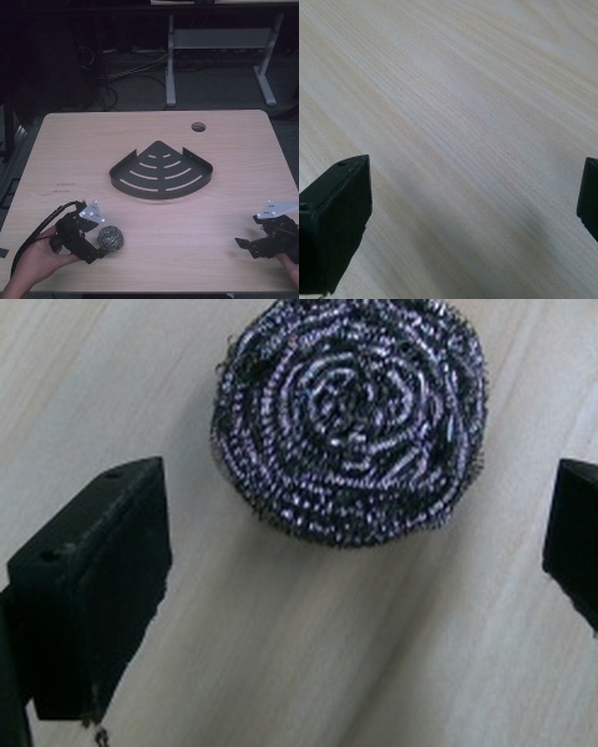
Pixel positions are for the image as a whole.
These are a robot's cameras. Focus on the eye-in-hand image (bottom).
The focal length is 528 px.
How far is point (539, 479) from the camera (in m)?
0.14
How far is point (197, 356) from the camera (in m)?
0.14
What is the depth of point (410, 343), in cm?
10.3
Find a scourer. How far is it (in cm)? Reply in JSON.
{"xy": [352, 411], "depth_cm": 10.0}
